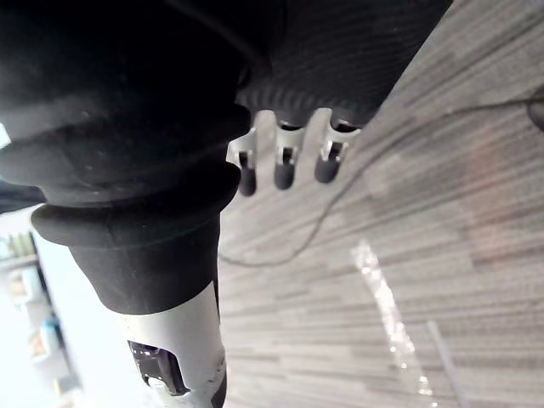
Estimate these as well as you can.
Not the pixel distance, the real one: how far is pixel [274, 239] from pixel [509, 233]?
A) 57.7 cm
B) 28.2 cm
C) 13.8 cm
A
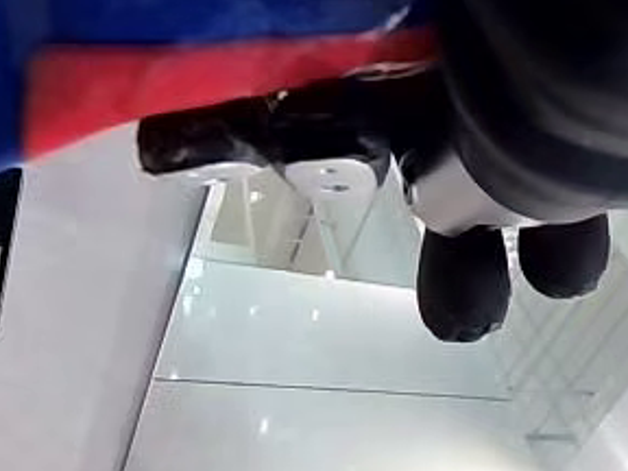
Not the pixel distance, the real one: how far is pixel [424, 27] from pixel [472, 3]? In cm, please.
0.9 cm
